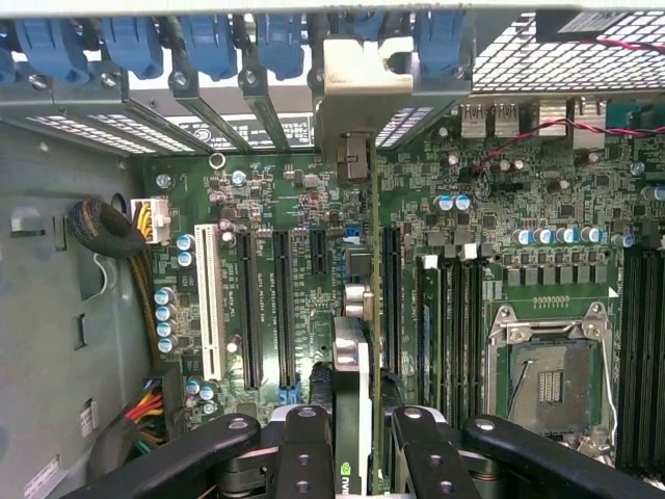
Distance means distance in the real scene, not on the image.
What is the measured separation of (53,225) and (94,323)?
5.0 centimetres

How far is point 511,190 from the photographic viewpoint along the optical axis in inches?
8.75

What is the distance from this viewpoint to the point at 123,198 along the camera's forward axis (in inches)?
8.45

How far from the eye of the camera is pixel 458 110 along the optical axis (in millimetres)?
214

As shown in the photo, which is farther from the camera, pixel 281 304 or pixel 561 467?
pixel 281 304

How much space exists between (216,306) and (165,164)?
0.273 feet

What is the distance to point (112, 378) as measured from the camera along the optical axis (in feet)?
0.65

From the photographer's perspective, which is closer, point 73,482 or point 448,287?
point 73,482

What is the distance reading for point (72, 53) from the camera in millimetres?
106

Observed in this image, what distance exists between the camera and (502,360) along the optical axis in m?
0.24

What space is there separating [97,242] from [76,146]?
4.4 centimetres

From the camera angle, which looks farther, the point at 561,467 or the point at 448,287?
the point at 448,287

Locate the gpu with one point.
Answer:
(351, 359)

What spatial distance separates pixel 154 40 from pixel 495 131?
17.1 centimetres

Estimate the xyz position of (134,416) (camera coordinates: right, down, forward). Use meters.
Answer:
(-0.094, 0.077, 0.193)

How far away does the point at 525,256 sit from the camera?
0.775ft

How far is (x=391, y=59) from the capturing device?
11.7 centimetres

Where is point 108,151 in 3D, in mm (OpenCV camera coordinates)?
(-106, -49, 192)
